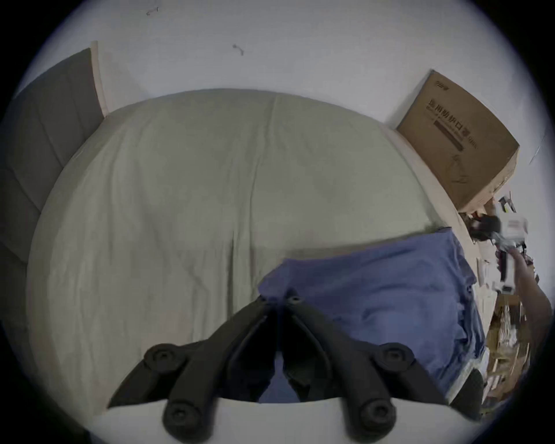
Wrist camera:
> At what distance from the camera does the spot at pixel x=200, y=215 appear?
Roughly 7.6 inches.
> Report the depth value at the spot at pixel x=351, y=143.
Roughly 15.1 inches.
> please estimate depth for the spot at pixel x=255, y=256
Roughly 7.2 inches.
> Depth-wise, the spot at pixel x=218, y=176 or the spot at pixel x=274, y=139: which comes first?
The spot at pixel x=218, y=176.
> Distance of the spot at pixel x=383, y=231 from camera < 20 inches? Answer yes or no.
Yes.
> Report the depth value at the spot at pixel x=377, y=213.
Roughly 10.3 inches.
